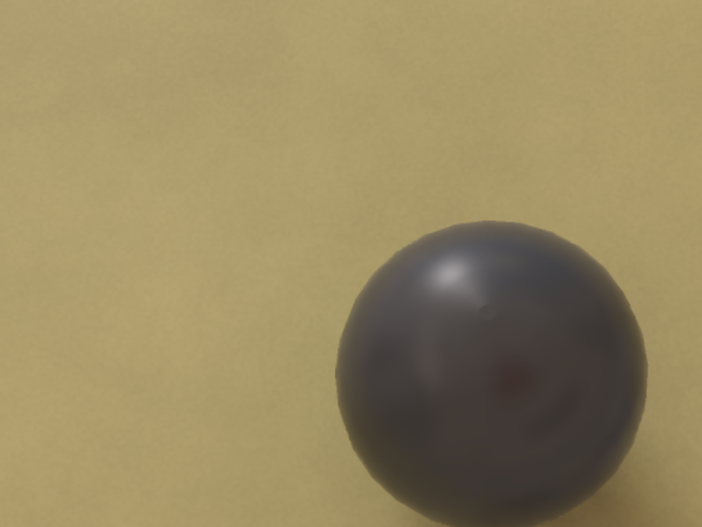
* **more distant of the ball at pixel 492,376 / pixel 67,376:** pixel 67,376
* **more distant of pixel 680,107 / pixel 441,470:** pixel 680,107
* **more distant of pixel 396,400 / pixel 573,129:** pixel 573,129
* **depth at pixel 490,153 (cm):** 26.6
